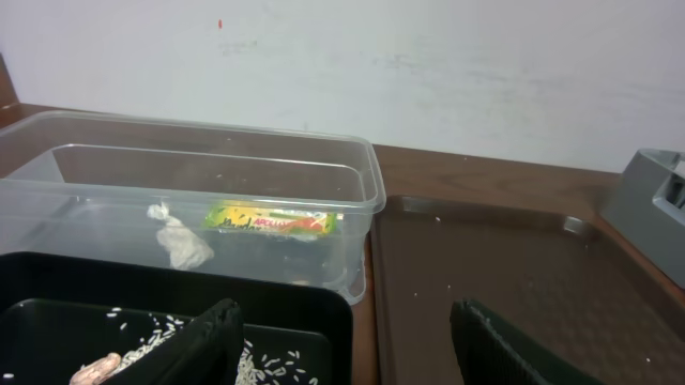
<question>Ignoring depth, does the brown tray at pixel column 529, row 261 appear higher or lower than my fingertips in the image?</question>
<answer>Higher.</answer>
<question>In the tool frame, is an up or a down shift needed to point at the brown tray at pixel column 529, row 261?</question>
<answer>Down.</answer>
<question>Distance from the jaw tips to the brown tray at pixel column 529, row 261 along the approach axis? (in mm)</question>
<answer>Roughly 243 millimeters.</answer>
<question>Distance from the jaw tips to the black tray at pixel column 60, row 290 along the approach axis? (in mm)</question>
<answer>Roughly 138 millimeters.</answer>
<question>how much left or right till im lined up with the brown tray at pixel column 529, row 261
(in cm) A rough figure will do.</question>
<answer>Right by 21 centimeters.</answer>
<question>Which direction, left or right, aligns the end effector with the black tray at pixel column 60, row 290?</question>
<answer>Left.</answer>
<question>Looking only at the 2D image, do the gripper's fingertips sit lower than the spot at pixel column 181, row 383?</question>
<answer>No.</answer>
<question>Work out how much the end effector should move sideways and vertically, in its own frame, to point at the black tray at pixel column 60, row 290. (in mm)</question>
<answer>Left by 224 millimeters, down by 115 millimeters.</answer>
